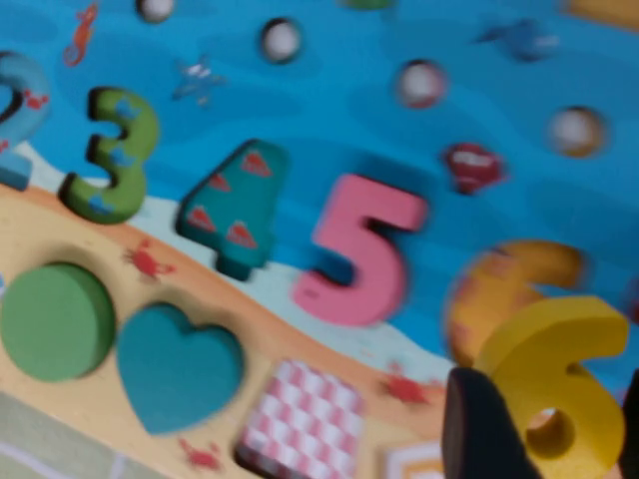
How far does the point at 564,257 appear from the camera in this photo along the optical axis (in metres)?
0.15

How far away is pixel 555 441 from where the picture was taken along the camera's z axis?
119mm

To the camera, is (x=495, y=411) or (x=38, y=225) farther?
(x=38, y=225)

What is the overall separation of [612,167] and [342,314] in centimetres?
7.3

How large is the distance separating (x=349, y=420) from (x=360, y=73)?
0.299 ft

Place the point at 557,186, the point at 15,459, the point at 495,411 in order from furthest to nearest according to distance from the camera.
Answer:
the point at 15,459 > the point at 557,186 > the point at 495,411

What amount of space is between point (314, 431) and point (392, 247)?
5.6 centimetres

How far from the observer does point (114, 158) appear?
0.563 feet

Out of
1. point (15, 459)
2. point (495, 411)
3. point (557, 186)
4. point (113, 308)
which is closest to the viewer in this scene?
point (495, 411)

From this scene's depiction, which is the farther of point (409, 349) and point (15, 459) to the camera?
point (15, 459)

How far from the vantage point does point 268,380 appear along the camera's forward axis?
6.52 inches

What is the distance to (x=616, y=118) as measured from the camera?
0.14m

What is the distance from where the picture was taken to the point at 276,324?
16.2 cm

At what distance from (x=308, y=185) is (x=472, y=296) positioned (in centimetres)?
5.1

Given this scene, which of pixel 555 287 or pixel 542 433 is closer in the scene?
pixel 542 433

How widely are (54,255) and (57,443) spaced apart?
6.3 centimetres

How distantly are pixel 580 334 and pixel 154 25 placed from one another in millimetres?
132

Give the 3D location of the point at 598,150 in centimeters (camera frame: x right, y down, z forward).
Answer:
(6.7, -2.3, 14.3)

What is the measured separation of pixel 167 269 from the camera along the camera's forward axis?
6.66 inches

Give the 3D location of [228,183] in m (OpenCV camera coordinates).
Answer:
(-0.023, -0.017, 0.164)

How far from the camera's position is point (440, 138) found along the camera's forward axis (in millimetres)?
150

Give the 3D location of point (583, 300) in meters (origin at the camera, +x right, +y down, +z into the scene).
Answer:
(0.053, 0.011, 0.118)

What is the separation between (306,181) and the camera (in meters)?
0.16
